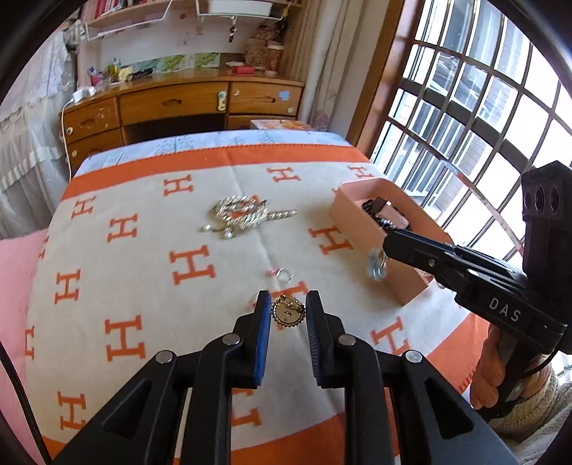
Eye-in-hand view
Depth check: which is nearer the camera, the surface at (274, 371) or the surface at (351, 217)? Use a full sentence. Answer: Measured from the camera, the closer of the surface at (274, 371) and the surface at (351, 217) is the surface at (274, 371).
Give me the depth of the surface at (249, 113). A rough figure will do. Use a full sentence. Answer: The z-distance from the camera to the surface at (249, 113) is 869 mm.
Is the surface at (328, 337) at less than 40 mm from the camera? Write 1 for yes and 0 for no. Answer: 0
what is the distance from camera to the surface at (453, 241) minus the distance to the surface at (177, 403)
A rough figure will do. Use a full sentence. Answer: Measured from the camera, the surface at (453, 241) sits behind the surface at (177, 403) by 204 mm.
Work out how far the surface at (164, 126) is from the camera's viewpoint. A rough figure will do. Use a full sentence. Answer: The surface at (164, 126) appears at a camera distance of 786 mm.
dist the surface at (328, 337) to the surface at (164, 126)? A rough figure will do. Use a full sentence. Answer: The straight-line distance between the surface at (328, 337) and the surface at (164, 126) is 1066 mm.
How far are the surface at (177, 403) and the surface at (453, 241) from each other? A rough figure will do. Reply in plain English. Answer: Straight-line distance, the surface at (177, 403) to the surface at (453, 241): 357 mm.
